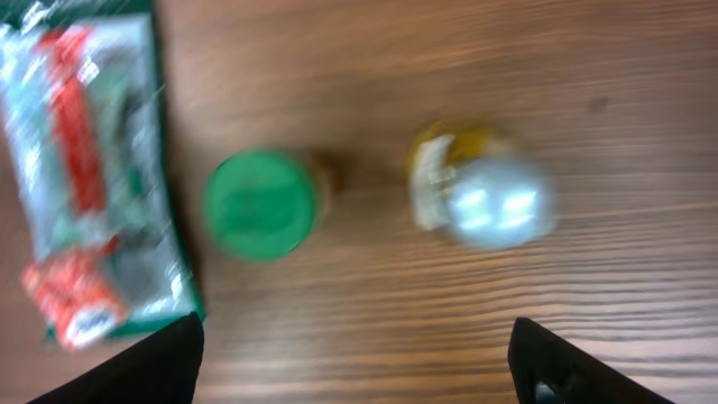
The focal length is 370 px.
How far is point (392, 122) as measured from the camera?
276 mm

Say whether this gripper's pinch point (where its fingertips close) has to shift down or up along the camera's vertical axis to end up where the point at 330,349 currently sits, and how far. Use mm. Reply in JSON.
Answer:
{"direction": "down", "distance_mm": 93}

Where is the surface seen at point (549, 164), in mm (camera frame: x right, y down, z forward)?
(144, -27, 268)

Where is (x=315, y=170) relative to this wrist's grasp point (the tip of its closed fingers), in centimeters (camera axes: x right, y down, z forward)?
(-2.6, -5.5, 14.3)

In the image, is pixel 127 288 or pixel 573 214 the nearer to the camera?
pixel 573 214

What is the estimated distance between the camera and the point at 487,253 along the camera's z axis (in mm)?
284

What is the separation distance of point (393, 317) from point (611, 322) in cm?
17.1

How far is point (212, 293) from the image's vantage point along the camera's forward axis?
315 millimetres

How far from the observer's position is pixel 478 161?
11.8 centimetres

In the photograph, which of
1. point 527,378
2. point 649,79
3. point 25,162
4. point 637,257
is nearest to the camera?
point 527,378

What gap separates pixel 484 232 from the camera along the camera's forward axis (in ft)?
0.388

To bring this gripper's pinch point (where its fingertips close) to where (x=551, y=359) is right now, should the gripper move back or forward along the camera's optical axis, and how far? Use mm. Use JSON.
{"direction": "back", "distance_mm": 20}

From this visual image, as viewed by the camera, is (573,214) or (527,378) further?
(573,214)

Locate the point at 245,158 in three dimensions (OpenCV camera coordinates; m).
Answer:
(-0.062, -0.024, 0.206)

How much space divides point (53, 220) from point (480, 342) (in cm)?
36.7

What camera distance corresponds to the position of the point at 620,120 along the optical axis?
0.847 feet

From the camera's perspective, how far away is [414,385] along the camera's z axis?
1.016 ft

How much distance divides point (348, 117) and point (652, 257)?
25.3 cm

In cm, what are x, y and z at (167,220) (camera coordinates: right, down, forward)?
(-15.1, 1.6, 29.2)

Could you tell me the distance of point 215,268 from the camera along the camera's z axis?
1.020ft

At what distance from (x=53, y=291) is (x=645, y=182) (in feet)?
1.503

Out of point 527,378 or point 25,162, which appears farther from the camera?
point 25,162

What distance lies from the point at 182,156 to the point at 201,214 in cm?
5.0

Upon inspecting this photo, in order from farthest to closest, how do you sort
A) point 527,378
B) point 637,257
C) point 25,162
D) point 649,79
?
point 25,162, point 637,257, point 649,79, point 527,378

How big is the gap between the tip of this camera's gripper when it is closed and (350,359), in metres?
0.240

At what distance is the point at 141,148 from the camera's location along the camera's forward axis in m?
0.282

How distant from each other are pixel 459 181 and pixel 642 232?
0.776ft
